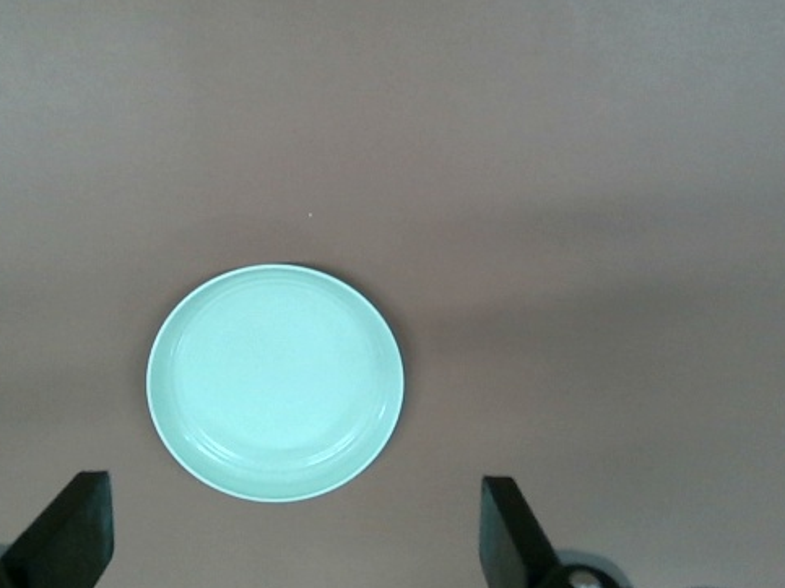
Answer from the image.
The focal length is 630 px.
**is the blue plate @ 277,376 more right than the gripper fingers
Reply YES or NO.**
NO

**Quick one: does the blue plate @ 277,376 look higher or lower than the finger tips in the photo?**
higher

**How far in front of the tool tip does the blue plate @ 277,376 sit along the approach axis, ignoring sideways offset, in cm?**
roughly 33.6 centimeters

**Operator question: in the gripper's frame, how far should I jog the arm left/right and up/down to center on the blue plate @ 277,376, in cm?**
3.9 centimeters left; 7.2 centimeters down

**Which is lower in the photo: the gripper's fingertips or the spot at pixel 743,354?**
the gripper's fingertips

